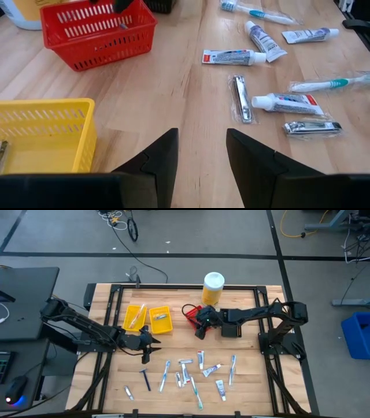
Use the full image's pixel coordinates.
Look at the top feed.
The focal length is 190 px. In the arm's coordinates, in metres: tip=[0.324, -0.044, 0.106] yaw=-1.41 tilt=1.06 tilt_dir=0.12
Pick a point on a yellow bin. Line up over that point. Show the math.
Yellow bin: at (42, 136)
Going straight down, the gripper lands at: (189, 193)
Error right in the image ≈ -0.172 m
Error up in the image ≈ 0.057 m
Image right, in the arm's axes = (cos(yaw), sin(yaw)) = (cos(-1.41), sin(-1.41)) = (0.160, -0.987)
Image up, in the arm's axes = (-sin(yaw), cos(yaw)) = (0.987, 0.160)
Move = error right × image right + error up × image up = -0.172 × (0.160, -0.987) + 0.057 × (0.987, 0.160) = (0.029, 0.179) m
Target = tip + move = (0.324, -0.044) + (0.029, 0.179) = (0.353, 0.135) m
Distance to move = √(0.029² + 0.179²) = 0.181 m
Lined up already (within 0.02 m)? 0.181 ≥ 0.02, so no
